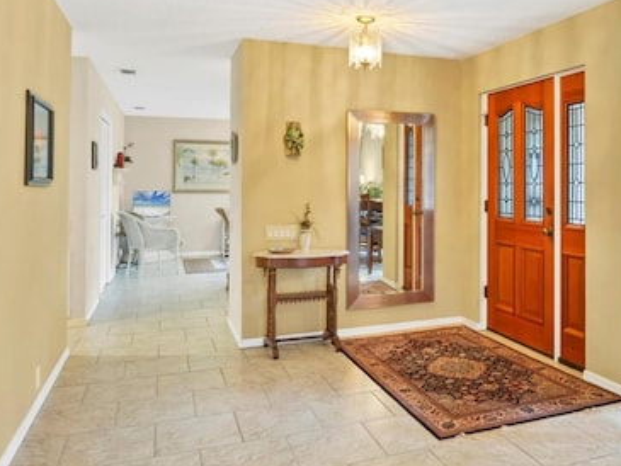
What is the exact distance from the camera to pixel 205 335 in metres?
5.15

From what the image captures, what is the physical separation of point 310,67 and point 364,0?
127cm

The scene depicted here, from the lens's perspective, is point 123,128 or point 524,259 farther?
point 123,128

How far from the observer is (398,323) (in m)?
5.10

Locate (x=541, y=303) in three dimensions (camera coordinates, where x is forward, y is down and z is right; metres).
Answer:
(4.24, 0.56, 1.81)

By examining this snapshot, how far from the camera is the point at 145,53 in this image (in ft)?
16.9

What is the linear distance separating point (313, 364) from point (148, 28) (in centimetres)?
275

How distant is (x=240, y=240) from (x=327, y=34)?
1798mm

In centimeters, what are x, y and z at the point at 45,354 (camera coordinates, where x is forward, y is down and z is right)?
(381, 73, -159)

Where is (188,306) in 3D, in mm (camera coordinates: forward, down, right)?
(6359, 772, -1269)

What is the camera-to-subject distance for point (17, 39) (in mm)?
2940

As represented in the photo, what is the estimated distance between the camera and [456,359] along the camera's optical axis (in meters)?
4.16

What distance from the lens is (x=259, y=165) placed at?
15.4 feet

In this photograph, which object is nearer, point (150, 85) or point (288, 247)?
point (288, 247)

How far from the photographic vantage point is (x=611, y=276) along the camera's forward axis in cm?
340

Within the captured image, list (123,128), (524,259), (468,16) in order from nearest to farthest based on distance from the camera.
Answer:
(468,16)
(524,259)
(123,128)

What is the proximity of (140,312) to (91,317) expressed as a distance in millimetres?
450

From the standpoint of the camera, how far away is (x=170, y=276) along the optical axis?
836 centimetres

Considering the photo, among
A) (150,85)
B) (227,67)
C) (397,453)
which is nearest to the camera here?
(397,453)

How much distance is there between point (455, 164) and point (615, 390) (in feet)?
8.14

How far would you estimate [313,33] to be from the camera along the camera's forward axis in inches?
168

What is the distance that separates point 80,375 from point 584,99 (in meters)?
3.94
